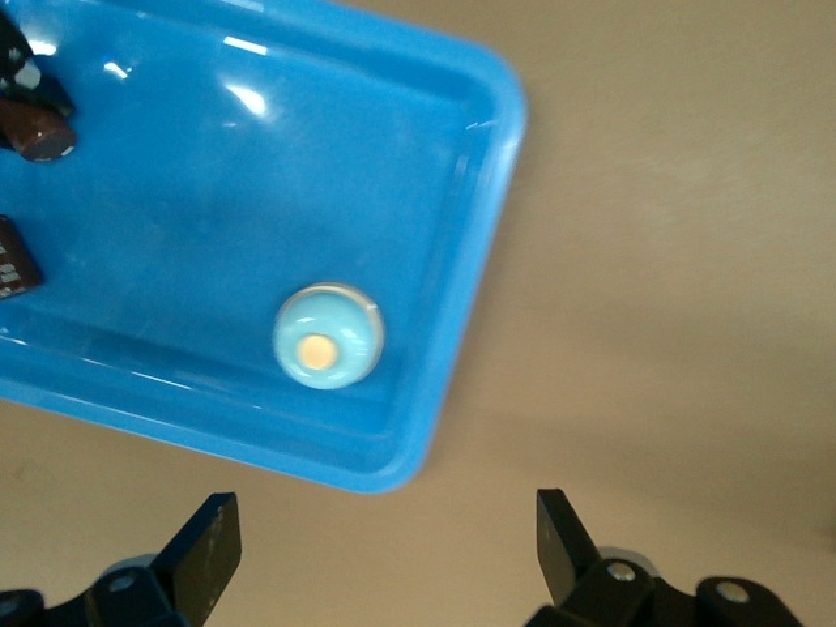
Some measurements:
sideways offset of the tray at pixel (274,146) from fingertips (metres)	left: 0.073
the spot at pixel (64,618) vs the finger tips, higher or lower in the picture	lower
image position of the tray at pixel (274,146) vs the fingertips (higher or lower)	higher
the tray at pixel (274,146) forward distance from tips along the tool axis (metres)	0.147
